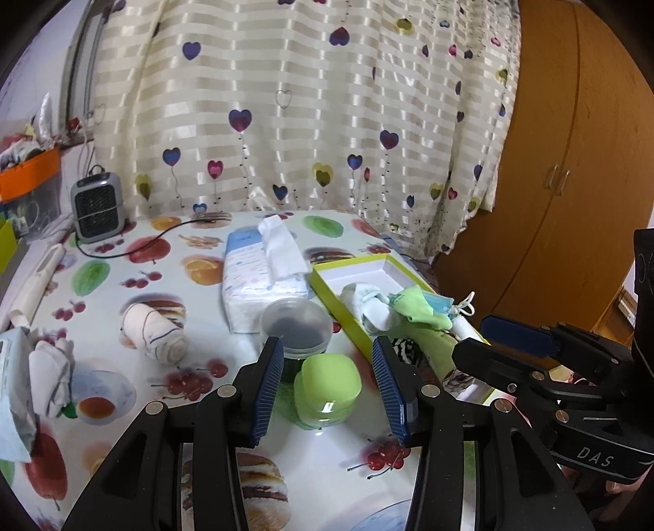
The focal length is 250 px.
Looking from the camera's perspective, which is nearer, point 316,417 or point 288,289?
point 316,417

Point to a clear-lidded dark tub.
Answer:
[296, 324]

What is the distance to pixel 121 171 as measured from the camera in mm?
414

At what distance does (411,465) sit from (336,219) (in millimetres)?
515

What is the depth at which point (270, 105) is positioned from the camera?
50.8 cm

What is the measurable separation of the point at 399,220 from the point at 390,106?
0.43 m

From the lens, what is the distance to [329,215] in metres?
0.60

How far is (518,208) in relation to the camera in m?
0.74

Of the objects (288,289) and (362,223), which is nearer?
(288,289)

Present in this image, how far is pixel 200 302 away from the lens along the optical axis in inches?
11.92

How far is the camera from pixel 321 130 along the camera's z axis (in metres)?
0.61

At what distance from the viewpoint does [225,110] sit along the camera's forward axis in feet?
1.61

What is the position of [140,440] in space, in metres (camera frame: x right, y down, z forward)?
(-0.056, 0.049, 0.048)

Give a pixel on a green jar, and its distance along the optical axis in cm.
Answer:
(327, 387), 18.2 cm

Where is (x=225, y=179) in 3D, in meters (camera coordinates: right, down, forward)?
(-0.264, -0.258, 0.589)

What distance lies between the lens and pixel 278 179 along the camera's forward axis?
65.3 cm

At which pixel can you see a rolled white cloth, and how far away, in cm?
(157,331), 20.2 cm

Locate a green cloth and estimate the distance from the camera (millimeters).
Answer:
[416,308], 263 millimeters

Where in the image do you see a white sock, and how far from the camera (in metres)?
[368, 304], 0.288 metres

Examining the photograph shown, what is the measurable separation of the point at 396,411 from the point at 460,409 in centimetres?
2.2

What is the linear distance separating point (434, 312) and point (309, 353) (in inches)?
6.58

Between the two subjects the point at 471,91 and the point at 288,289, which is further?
the point at 471,91

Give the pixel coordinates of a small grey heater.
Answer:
(97,206)
